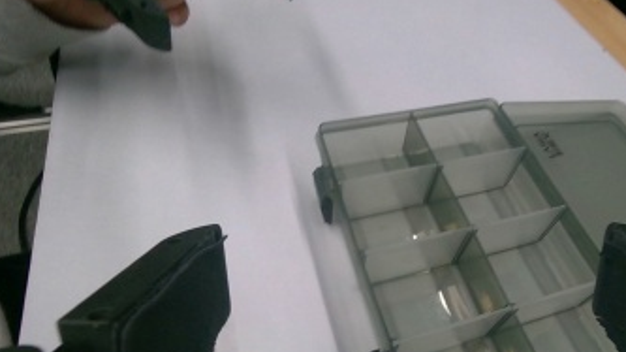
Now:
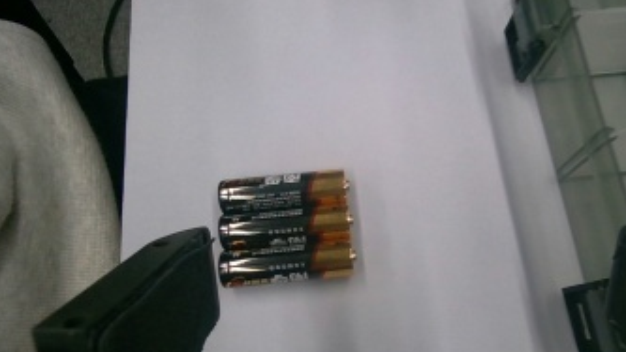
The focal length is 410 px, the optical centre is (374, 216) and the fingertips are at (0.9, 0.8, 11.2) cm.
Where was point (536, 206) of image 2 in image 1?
[346, 308]
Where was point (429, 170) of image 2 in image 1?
[268, 294]
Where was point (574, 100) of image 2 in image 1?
[348, 235]
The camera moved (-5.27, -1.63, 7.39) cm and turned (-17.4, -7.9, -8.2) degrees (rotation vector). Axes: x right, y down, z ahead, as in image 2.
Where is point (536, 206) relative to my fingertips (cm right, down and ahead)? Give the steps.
Match in image 1: (346, 308)
Lens distortion: small
Without the rotation = (346, 308) rotated by (17.4, 7.9, 8.2) degrees = (399, 181)
Parallax in x = 399 - 536 = -137 px
Pixels from centre = 399 - 374 = 25 px
Depth = (focal length · move right - pixels from centre · move ahead) / parallax = (410 · (-5.27) - 25 · 7.39) / (-137) = (-2160.7 - 184.75) / (-137) = -2345.45 / (-137) = 17.1 cm
Right of the camera = (x - centre x) · depth / focal length = (536 - 374) · 17.1 / 410 = 6.8 cm
Down from the camera = (y - centre y) · depth / focal length = (206 - 216) · 17.1 / 410 = -0.4 cm
From the fingertips = (right, down, depth) - fingertips = (6.8, -0.4, 17.1) - (0.9, 0.8, 11.2) = (5.9, -1.2, 5.9) cm
Between the fingers? no
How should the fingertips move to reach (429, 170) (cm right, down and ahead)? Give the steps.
Match in image 1: (268, 294)
Lens distortion: small
Without the rotation = (268, 294) rotated by (17.4, 7.9, 8.2) degrees = (326, 157)
Parallax in x = 326 - 429 = -103 px
Pixels from centre = 326 - 374 = -48 px
Depth = (focal length · move right - pixels from centre · move ahead) / parallax = (410 · (-5.27) - (-48) · 7.39) / (-103) = (-2160.7 - (-354.72)) / (-103) = -1805.98 / (-103) = 17.5 cm
Right of the camera = (x - centre x) · depth / focal length = (429 - 374) · 17.5 / 410 = 2.3 cm
Down from the camera = (y - centre y) · depth / focal length = (170 - 216) · 17.5 / 410 = -2.0 cm
From the fingertips = (right, down, depth) - fingertips = (2.3, -2.0, 17.5) - (0.9, 0.8, 11.2) = (1.4, -2.8, 6.3) cm
Between the fingers? no
